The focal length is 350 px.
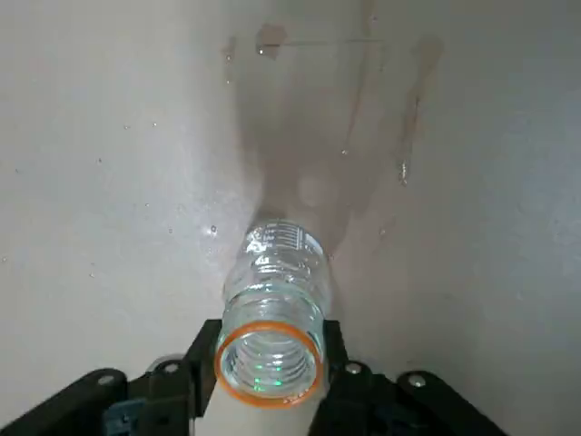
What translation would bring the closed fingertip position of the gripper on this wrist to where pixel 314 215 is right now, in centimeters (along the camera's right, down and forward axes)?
(2.2, -5.5, 6.0)

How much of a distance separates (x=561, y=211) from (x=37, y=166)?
316 millimetres

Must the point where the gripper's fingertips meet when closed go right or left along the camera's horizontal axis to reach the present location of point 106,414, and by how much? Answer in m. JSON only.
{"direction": "left", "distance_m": 0.043}

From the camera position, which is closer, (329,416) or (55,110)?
(329,416)

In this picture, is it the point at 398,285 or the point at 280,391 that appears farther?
the point at 398,285

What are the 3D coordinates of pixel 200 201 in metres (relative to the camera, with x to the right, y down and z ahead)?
(-0.056, -0.013, 0.214)

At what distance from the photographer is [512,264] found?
8.85 inches

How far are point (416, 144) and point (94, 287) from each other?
22.6 cm

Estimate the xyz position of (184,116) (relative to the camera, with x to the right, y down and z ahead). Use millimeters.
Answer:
(-60, -59, 196)

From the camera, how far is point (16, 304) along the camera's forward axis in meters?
0.245

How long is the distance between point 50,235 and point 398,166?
0.728 ft

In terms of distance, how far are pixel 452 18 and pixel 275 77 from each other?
0.094 m

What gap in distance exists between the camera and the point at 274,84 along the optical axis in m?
0.189

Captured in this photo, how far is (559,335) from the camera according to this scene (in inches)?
9.59

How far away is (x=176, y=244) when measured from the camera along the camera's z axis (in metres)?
0.225

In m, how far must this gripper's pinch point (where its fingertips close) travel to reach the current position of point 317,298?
0.026

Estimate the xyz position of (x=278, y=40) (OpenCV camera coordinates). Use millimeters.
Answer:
(-7, -94, 181)

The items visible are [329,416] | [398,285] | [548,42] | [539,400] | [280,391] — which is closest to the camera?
[329,416]

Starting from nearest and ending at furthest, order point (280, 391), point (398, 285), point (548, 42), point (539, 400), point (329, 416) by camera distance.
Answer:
point (329, 416) < point (280, 391) < point (548, 42) < point (398, 285) < point (539, 400)

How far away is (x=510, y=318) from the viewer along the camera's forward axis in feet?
0.785

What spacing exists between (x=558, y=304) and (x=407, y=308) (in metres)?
0.101

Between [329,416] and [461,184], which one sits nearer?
[329,416]

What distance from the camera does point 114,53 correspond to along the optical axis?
7.28 inches

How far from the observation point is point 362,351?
0.252 m

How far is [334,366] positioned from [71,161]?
19.1cm

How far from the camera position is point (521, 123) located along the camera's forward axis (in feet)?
0.633

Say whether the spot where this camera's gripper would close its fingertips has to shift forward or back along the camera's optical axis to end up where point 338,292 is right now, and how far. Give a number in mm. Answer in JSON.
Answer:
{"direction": "forward", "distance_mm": 79}
